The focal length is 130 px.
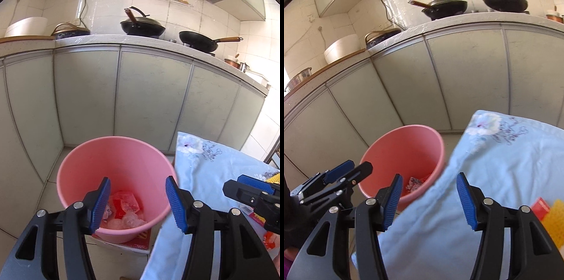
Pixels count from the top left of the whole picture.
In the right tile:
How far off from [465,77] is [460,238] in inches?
27.51

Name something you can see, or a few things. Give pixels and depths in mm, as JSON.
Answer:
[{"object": "pale blue floral cloth", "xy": [515, 164], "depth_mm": 192}]

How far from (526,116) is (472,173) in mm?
714

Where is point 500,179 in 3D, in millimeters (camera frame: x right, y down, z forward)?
(126, 66, 186)

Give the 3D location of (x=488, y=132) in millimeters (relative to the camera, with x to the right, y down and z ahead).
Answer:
(133, -15, 252)

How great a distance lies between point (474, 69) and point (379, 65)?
0.57 m

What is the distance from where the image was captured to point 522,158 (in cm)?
19.2

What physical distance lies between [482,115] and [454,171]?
162 millimetres

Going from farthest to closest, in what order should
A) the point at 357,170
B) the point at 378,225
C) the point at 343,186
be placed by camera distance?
1. the point at 357,170
2. the point at 343,186
3. the point at 378,225

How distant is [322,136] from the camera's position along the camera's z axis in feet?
1.56

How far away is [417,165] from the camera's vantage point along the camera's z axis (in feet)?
1.46

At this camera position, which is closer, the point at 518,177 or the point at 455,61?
the point at 518,177

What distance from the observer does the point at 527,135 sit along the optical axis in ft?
0.70

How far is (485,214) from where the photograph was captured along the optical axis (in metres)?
0.07

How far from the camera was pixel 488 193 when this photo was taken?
0.18 metres

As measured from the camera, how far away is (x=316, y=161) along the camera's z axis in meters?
0.44

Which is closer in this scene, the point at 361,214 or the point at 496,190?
the point at 361,214

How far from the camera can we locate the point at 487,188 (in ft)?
0.61
